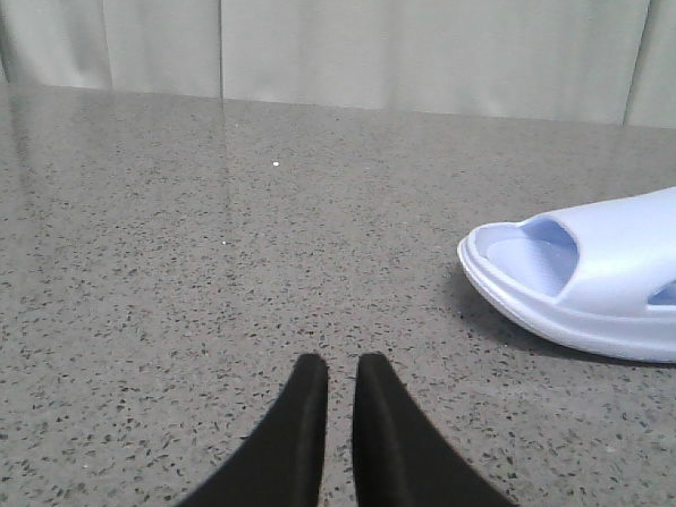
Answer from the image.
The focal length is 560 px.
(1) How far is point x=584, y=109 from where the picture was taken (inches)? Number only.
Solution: 23.3
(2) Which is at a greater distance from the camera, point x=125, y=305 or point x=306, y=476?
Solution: point x=125, y=305
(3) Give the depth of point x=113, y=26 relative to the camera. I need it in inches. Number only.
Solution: 22.4
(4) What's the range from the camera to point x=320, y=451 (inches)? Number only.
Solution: 3.1
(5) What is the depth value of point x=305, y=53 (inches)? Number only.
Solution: 22.7
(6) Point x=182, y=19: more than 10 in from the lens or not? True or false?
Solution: true
